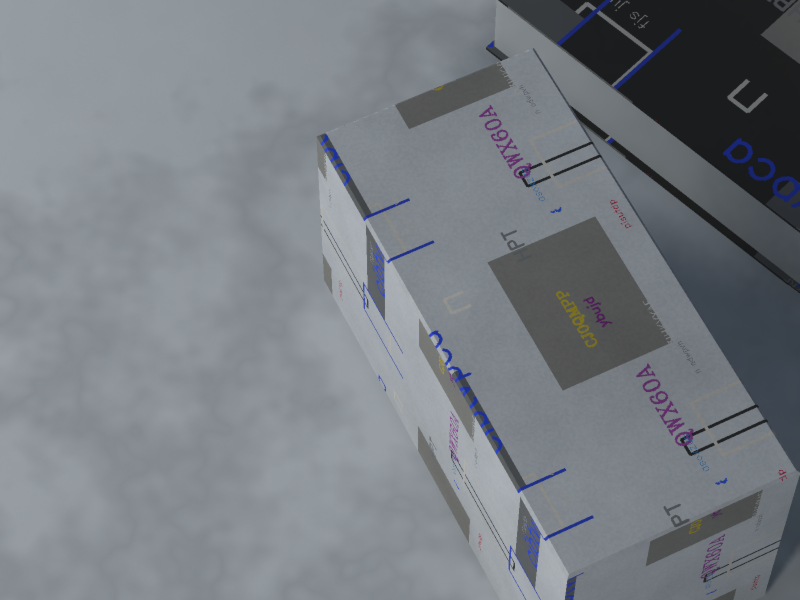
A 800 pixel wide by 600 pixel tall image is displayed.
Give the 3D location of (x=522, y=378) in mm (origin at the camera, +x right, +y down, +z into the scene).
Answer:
(29, 19, 639)

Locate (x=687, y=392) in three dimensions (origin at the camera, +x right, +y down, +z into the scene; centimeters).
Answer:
(6.9, 2.2, 63.7)

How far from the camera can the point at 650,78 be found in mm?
737

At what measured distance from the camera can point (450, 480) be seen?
688mm

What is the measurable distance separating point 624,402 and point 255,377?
128mm

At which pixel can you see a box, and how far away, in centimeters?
(546, 350), 64.2 centimeters

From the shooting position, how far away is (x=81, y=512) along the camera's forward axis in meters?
0.703

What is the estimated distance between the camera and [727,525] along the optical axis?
63.4 centimetres

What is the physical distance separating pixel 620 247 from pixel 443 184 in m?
0.047

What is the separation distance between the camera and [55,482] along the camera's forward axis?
70.7cm

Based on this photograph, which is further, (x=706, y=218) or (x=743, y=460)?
(x=706, y=218)

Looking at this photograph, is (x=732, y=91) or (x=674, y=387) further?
(x=732, y=91)

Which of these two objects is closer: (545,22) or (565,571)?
(565,571)

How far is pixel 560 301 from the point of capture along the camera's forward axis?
0.649 meters

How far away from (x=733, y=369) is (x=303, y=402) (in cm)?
13.3

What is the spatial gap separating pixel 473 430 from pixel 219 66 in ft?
0.588

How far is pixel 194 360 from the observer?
725 mm

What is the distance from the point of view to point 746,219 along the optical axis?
2.407ft
